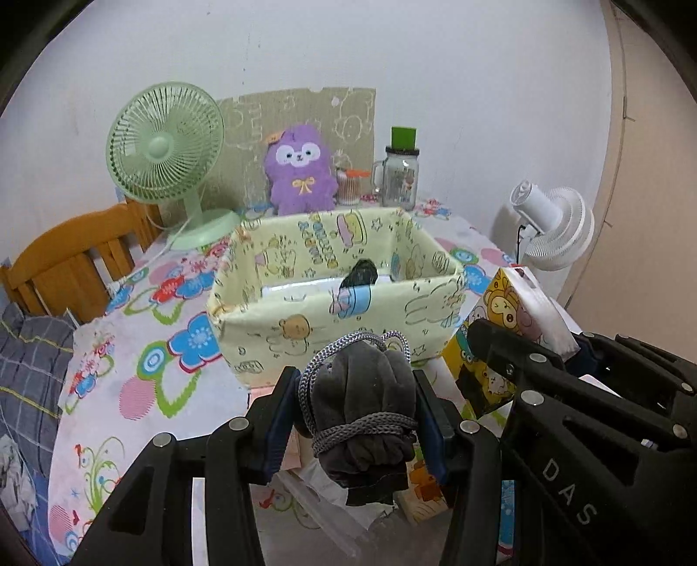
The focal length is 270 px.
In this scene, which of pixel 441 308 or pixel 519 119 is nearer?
pixel 441 308

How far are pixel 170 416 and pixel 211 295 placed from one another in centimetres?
13.6

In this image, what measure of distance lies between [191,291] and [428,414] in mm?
371

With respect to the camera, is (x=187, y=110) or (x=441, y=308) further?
(x=187, y=110)

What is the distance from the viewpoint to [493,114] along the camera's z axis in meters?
0.549

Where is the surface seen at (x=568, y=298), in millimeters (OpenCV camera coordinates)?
(1100, -30, 1034)

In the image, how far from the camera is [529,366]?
74 millimetres

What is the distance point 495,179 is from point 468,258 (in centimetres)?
49.8

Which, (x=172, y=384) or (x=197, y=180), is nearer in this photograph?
(x=172, y=384)

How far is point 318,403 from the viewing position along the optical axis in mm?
95

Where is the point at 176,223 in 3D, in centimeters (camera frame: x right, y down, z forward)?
(-45.5, -21.0, 56.6)

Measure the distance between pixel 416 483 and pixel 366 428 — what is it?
104 millimetres

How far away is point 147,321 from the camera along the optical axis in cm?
29.2

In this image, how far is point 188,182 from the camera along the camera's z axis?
36.0 cm

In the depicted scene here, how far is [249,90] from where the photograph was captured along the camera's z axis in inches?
16.58

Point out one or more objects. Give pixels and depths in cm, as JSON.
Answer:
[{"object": "yellow fabric box", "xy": [335, 300], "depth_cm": 17.4}, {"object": "grey bundled cloth", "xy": [363, 409], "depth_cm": 9.0}]

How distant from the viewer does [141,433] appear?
17.6 cm

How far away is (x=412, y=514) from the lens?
0.129 meters
